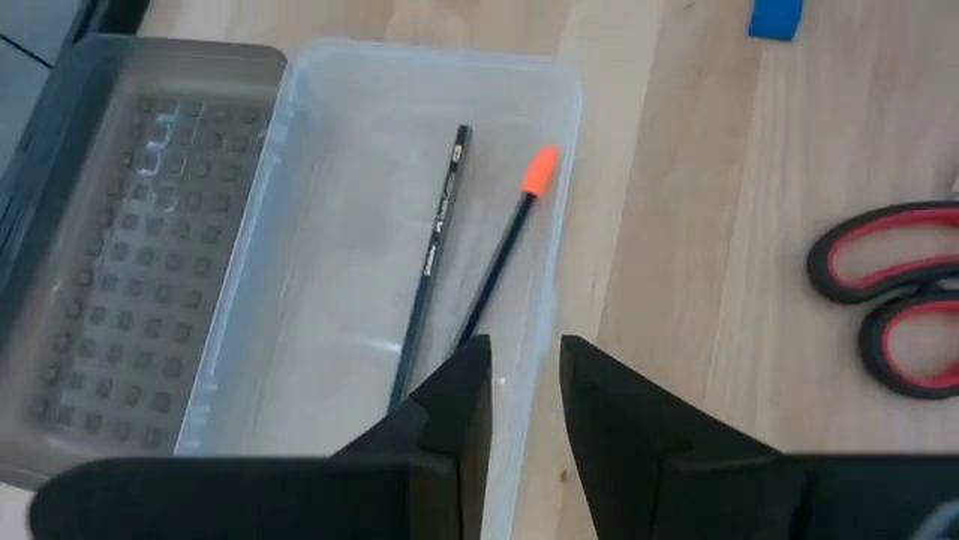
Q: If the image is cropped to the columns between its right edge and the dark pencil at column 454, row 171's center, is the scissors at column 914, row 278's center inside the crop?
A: yes
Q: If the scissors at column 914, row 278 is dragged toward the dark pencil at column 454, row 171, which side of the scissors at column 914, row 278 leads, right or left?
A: left
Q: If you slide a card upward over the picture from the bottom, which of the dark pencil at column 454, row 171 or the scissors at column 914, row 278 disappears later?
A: the dark pencil
